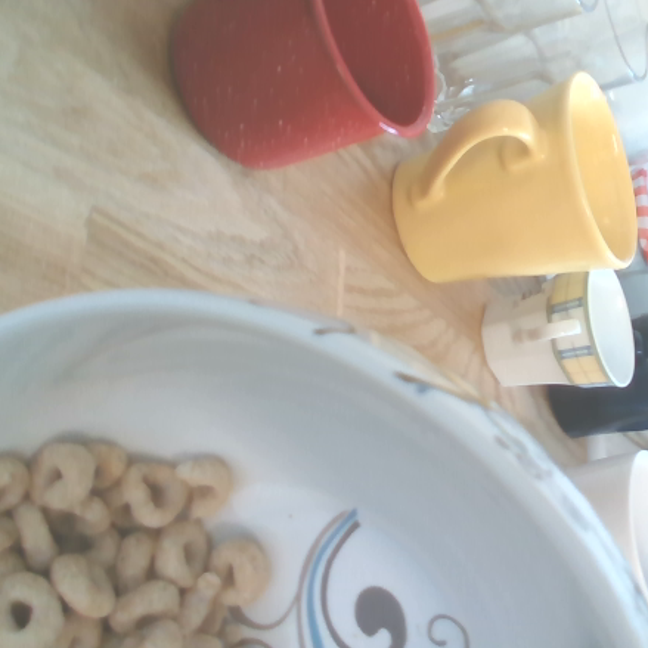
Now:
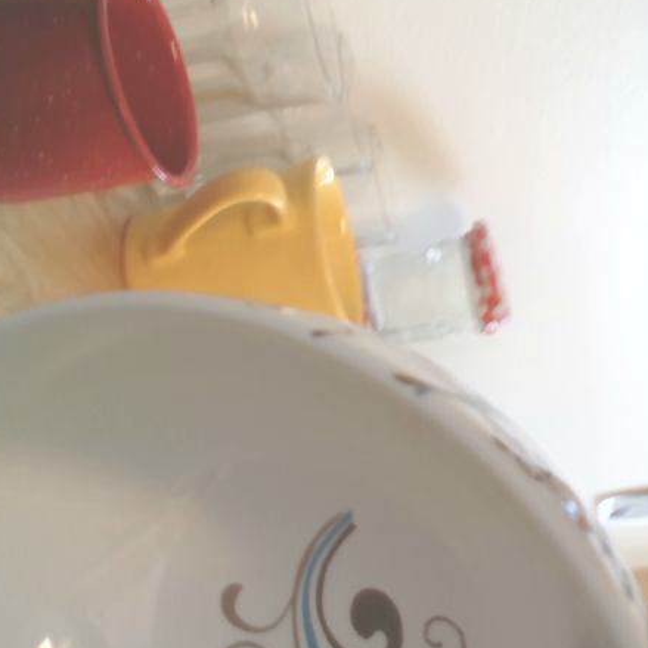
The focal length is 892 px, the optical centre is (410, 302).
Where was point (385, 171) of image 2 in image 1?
out of view
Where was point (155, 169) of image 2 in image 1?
[381, 124]
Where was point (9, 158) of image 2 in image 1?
[255, 129]
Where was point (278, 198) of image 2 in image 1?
[524, 130]
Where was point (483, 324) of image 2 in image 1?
out of view
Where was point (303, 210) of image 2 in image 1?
[556, 138]
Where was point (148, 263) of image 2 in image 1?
[413, 207]
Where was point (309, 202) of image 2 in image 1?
[561, 130]
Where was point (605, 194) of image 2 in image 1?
out of view
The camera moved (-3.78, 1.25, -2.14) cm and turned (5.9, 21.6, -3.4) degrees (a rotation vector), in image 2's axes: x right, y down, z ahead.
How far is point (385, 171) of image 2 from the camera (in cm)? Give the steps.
In image 1: out of view, so can't triangulate
Estimated depth ≈ 65.4 cm
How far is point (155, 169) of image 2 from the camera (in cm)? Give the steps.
In image 1: (381, 124)
Lens distortion: small
With the camera's turn undone = (381, 124) rotated by (-5.9, -21.6, 3.4) degrees = (35, 196)
Disparity in x = 35 - 155 = -120 px
Pixels from centre = 35 - 410 = -375 px
Depth = (focal length * move right - pixels from centre * move ahead) / disparity = (892 * (-3.78) - (-375) * (-2.14)) / (-120) = (-3371.76 - 802.5) / (-120) = -4174.26 / (-120) = 34.8 cm
